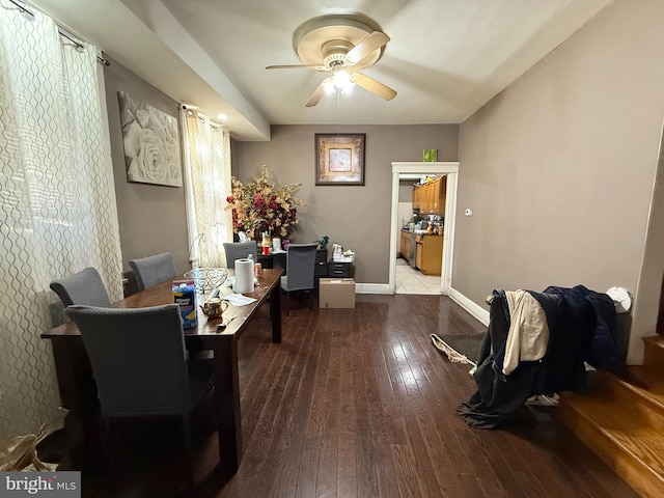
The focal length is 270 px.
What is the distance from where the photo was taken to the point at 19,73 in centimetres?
143

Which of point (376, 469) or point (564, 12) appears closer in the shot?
point (376, 469)

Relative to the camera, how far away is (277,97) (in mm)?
3160

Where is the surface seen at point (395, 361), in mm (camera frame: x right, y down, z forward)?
(575, 1014, 2467)

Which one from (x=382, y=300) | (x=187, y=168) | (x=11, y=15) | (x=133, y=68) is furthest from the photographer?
(x=382, y=300)

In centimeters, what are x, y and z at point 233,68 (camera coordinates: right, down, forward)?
(-91, -167, 254)

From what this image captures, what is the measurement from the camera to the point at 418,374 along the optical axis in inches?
89.6

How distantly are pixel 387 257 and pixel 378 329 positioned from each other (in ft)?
5.20

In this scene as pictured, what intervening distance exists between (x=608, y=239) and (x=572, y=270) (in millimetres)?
369

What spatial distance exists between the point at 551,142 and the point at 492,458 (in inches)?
92.6

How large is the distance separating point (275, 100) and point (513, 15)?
93.4 inches

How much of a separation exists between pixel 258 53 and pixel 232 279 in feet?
6.17

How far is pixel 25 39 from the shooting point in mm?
1458

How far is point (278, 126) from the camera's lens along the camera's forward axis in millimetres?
4246

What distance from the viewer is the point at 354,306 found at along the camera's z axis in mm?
3844

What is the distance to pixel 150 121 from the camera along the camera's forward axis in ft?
7.91

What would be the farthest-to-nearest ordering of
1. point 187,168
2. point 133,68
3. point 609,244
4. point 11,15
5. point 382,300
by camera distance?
point 382,300 > point 187,168 > point 133,68 > point 609,244 > point 11,15

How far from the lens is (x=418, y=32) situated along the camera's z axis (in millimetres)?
1992

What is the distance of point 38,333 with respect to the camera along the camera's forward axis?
1517mm

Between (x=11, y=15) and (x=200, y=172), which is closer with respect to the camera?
(x=11, y=15)

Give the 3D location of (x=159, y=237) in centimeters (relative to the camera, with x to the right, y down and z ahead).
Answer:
(-166, -11, 264)

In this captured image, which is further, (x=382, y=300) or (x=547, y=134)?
(x=382, y=300)

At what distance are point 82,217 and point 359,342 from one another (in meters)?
2.46
